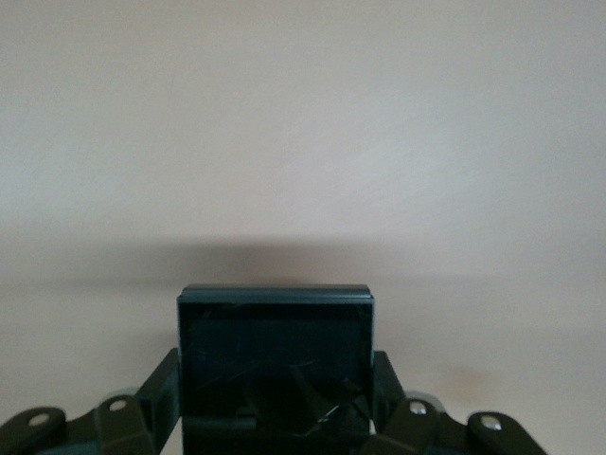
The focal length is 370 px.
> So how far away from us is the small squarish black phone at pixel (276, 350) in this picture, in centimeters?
I'd say 13.8 cm.
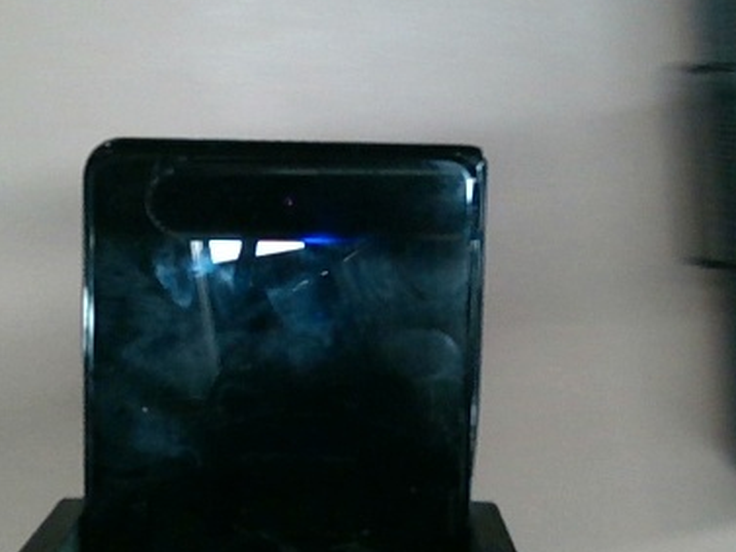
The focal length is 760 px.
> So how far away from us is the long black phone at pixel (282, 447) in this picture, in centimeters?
I'd say 13.4 cm.
